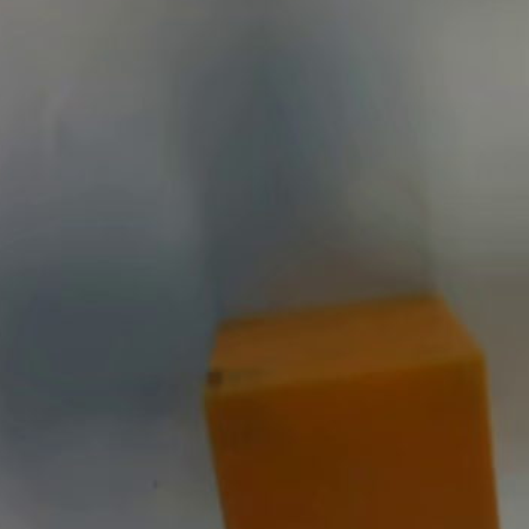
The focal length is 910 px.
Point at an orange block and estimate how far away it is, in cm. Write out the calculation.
Location: (350, 434)
Endpoints: (218, 483), (489, 444)
Size in pixels = sqrt((489 - 218)^2 + (483 - 444)^2) = 274 px
True size: about 4.1 cm
Depth = focal length * true size / size in pixels = 910 * 4.1 / 274 = 13.6 cm
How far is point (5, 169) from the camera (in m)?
0.165
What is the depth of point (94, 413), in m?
0.177
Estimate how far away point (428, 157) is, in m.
0.168
